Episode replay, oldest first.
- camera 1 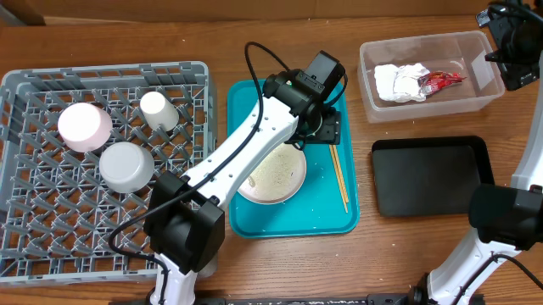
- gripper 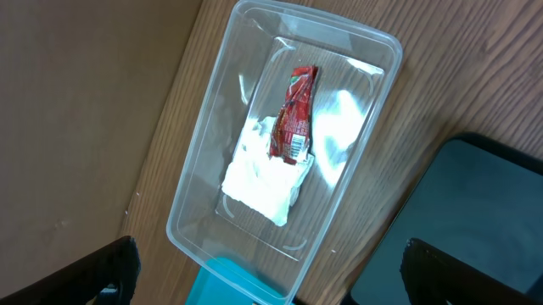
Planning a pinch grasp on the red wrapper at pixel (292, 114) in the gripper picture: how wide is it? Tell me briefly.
I'd put it at 1.7 inches.
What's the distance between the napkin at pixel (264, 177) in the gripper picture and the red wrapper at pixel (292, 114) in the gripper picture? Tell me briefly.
About 3.9 inches apart.
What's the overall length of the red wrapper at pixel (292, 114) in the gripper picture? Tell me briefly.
Looks like 5.1 inches.
